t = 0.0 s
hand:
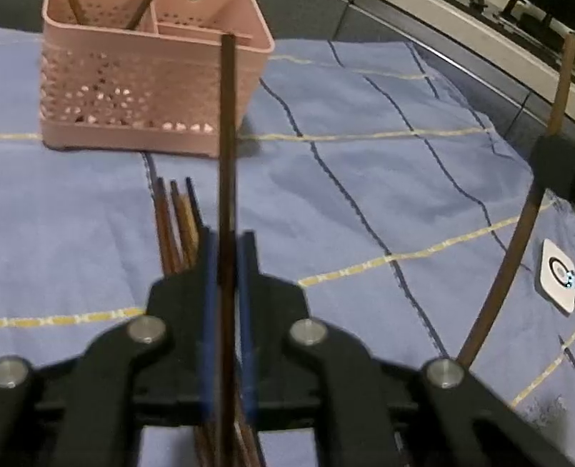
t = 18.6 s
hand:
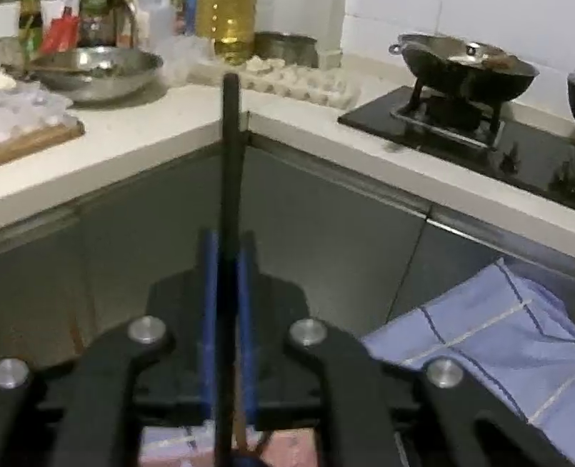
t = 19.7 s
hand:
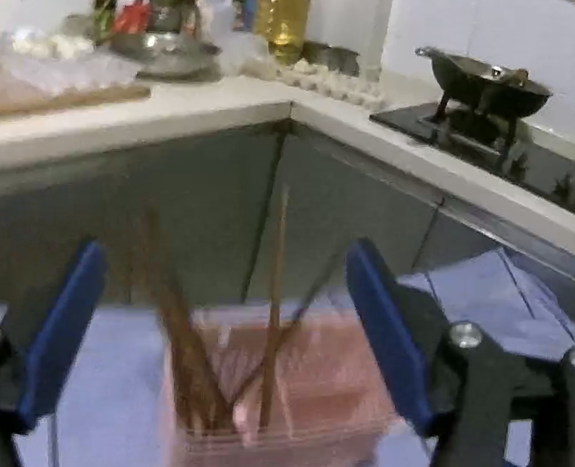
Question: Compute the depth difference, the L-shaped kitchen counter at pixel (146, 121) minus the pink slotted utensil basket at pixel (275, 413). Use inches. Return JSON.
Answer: {"answer_in": 12.9}

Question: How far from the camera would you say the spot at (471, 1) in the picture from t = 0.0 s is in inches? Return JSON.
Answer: {"answer_in": 28.6}

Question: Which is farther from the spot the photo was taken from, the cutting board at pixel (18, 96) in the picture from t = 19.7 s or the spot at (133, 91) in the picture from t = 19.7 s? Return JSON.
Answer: {"answer": "spot at (133, 91) in the picture from t = 19.7 s"}

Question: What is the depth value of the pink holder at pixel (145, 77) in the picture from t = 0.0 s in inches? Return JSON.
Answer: {"answer_in": 10.6}

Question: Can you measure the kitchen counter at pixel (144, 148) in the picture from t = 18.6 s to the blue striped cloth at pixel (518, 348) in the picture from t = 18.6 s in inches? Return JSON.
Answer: {"answer_in": 23.3}

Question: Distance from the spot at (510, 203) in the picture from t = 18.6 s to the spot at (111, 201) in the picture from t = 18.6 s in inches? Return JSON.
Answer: {"answer_in": 23.4}

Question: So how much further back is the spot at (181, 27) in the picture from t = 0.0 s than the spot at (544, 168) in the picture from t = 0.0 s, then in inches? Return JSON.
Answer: {"answer_in": 6.6}

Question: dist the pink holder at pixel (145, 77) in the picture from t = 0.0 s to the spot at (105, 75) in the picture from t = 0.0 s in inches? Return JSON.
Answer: {"answer_in": 1.1}

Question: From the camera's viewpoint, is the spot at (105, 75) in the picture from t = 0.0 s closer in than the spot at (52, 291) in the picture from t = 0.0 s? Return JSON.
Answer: {"answer": false}

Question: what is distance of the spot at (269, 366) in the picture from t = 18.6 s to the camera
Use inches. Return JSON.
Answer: {"answer_in": 3.2}

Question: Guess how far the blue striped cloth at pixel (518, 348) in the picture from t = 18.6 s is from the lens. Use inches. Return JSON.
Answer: {"answer_in": 20.2}

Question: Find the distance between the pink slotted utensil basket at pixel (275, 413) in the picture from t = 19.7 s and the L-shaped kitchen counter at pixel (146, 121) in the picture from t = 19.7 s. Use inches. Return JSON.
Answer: {"answer_in": 19.4}

